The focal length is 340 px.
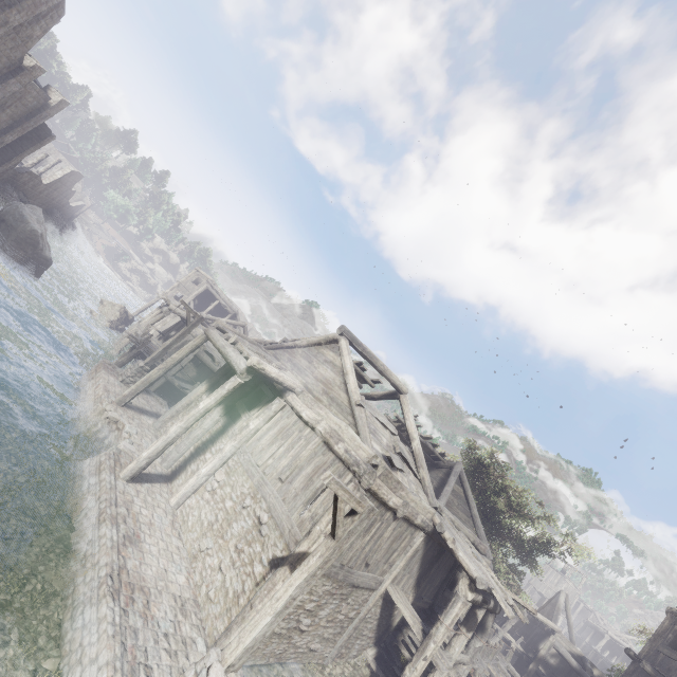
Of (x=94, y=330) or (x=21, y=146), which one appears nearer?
(x=94, y=330)

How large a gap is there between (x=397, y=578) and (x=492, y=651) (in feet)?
25.5

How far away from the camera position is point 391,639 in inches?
516

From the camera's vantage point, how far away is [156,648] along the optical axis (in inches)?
271

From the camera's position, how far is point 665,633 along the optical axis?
14344 mm

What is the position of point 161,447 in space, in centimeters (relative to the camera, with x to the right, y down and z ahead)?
(-559, 345, 1067)

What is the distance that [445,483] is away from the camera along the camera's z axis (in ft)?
65.2

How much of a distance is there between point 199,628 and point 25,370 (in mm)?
12015

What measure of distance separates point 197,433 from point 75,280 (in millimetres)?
32132

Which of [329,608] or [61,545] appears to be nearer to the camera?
[61,545]

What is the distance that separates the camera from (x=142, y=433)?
13.8 meters

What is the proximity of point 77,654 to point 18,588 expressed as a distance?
5.90 feet

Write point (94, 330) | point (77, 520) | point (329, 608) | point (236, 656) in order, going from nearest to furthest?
point (236, 656) < point (77, 520) < point (329, 608) < point (94, 330)

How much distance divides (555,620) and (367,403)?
3084 centimetres

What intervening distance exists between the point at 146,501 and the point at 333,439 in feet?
20.0

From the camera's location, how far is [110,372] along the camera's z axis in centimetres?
1595

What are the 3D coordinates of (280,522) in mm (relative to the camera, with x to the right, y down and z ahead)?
(-1603, 5104, 9414)

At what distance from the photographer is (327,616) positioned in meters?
10.3

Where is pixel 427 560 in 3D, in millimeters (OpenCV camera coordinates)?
(3484, 8639, 13195)

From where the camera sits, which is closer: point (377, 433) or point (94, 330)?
point (377, 433)

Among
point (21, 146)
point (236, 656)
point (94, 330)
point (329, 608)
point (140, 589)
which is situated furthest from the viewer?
point (21, 146)

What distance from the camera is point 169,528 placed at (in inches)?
409

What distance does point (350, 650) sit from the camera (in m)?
11.8
